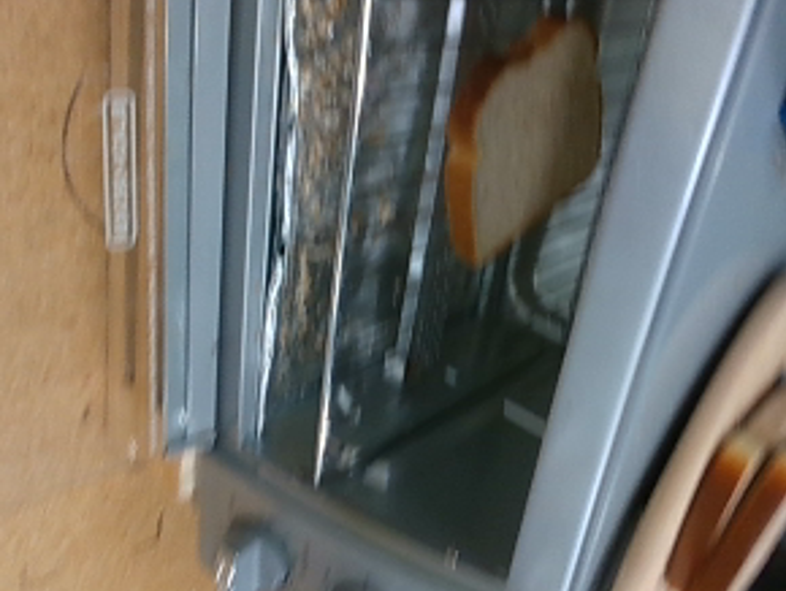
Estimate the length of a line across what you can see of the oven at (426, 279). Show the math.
Physical size ≈ 29.1 cm
Edges: (115, 279), (768, 279)
Apparent size = 768 − 115 = 653 px
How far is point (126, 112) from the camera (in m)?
0.299
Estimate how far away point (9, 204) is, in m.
0.341
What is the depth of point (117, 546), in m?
0.481
